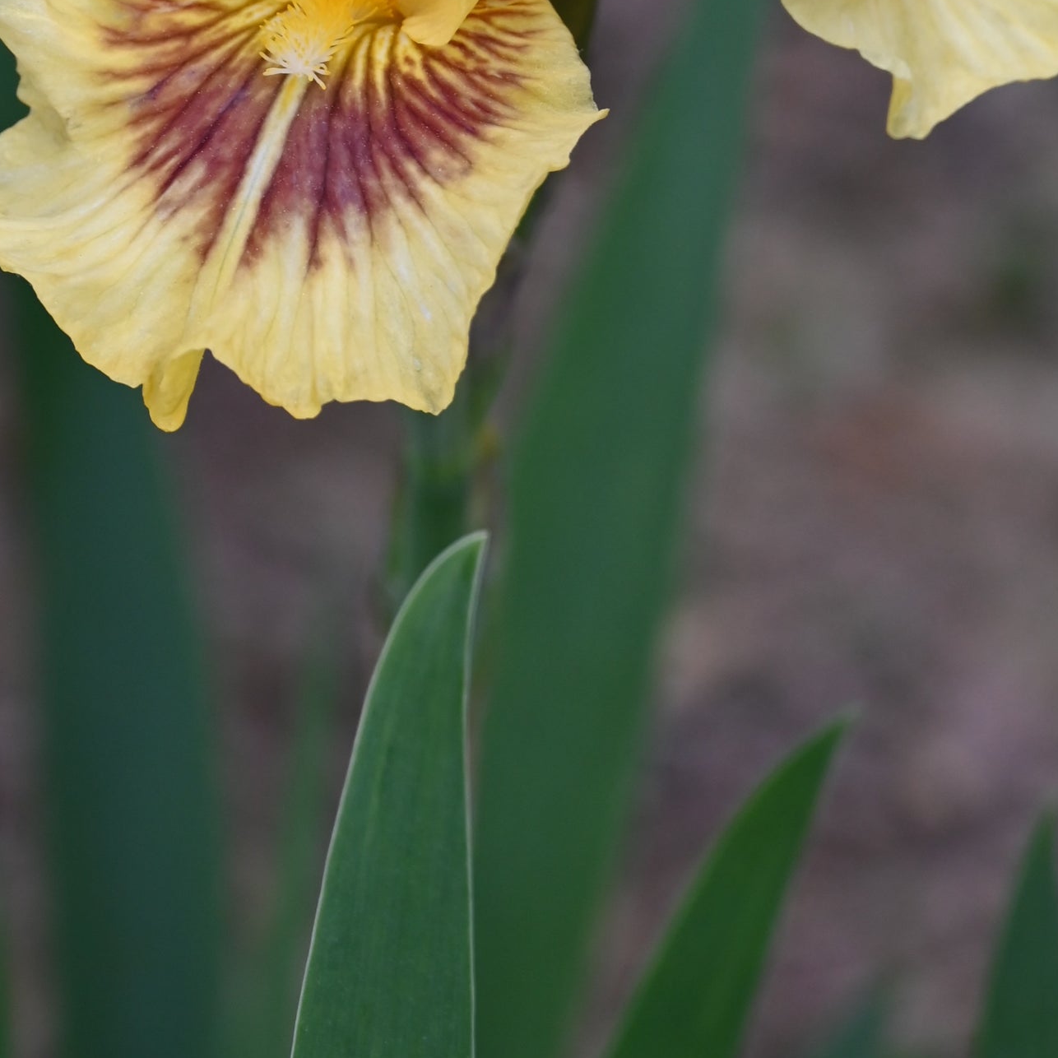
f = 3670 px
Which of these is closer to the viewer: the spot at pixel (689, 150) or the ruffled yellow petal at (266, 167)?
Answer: the ruffled yellow petal at (266, 167)
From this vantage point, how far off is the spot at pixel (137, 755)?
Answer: 49.8cm
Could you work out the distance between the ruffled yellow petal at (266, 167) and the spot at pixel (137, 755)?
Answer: 18.6cm
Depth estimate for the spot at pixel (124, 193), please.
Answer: 33.2cm
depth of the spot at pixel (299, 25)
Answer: 35.0cm
